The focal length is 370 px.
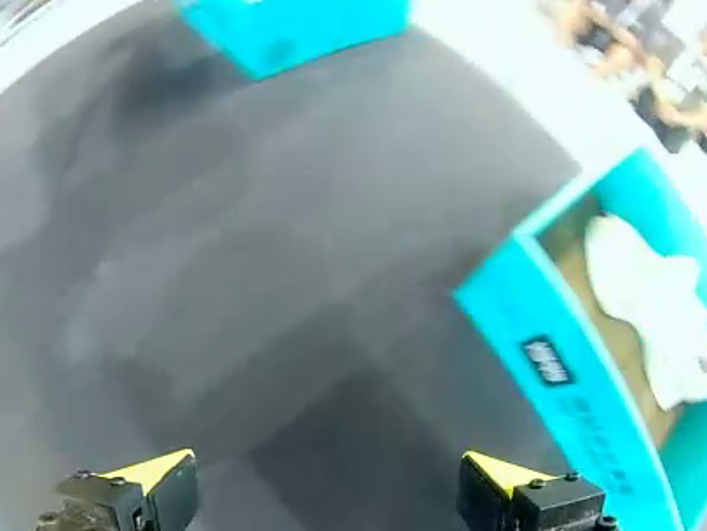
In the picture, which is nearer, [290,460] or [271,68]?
[290,460]

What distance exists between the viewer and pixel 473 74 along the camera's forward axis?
1.791 feet

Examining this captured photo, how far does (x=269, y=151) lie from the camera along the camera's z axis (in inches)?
17.20

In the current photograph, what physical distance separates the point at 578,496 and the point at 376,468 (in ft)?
0.945

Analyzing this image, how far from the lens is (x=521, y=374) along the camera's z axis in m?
0.336

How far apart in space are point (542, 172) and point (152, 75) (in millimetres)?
629

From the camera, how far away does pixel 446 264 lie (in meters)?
0.396

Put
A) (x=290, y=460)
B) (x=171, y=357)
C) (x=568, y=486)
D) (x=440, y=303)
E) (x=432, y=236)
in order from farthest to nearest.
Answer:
(x=432, y=236) → (x=440, y=303) → (x=171, y=357) → (x=290, y=460) → (x=568, y=486)

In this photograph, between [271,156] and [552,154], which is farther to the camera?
[552,154]

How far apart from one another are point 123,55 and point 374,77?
0.491 metres

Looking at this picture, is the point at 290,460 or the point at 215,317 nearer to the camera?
the point at 290,460

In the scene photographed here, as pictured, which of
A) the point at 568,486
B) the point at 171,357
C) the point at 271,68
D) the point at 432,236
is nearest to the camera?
the point at 568,486

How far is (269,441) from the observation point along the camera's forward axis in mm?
310

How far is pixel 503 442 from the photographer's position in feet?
1.069

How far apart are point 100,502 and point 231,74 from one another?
58.3 centimetres

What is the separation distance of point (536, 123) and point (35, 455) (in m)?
0.846

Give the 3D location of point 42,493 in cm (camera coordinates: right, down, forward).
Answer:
(-36.5, 24.9, 24.7)

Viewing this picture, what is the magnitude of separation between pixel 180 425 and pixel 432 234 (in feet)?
1.102

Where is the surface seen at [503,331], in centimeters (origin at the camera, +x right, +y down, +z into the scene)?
(14.6, 5.9, 33.1)

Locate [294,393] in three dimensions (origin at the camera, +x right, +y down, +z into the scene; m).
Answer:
(-0.056, 0.121, 0.330)

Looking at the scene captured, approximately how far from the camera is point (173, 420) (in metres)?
0.307

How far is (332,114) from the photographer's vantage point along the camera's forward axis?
0.470 m

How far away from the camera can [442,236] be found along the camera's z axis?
40.9cm
